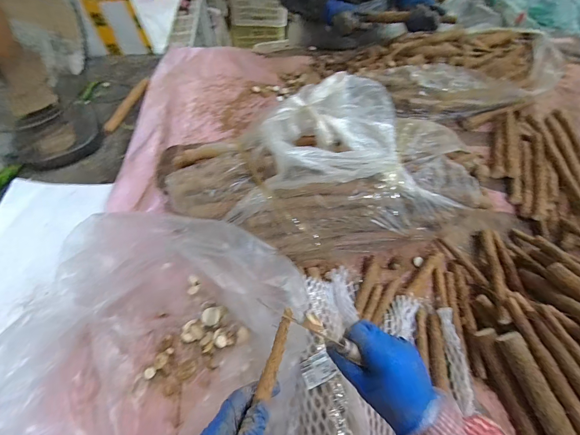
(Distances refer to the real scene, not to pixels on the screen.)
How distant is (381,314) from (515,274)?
11.58 inches

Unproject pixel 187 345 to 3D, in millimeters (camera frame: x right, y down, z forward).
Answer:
(-194, 243, 523)

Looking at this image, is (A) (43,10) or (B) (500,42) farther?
(B) (500,42)

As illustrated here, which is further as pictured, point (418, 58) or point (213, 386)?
point (418, 58)

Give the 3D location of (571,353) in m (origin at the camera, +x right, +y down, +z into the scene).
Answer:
(0.440, 0.213, 0.431)

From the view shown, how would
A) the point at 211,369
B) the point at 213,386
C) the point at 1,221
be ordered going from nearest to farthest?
the point at 213,386
the point at 211,369
the point at 1,221

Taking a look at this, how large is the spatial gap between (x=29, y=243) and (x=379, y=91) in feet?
2.700

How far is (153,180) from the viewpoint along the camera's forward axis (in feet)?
2.343

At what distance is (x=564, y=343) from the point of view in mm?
437

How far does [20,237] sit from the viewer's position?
641 mm

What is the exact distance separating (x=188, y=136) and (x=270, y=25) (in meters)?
1.698

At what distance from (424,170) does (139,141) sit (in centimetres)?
73.2

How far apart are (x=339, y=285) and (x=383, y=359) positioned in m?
0.240

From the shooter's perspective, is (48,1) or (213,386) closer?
(213,386)

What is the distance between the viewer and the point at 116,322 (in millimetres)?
509

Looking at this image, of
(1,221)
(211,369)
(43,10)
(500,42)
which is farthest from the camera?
(500,42)

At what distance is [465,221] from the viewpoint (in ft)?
2.077

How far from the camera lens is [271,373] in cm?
30.1

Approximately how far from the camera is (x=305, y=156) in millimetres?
416

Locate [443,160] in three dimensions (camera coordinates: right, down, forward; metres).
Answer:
(0.288, -0.108, 0.519)

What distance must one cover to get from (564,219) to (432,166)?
1.187 ft

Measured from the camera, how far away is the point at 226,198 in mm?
526

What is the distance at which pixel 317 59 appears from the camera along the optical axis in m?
0.916
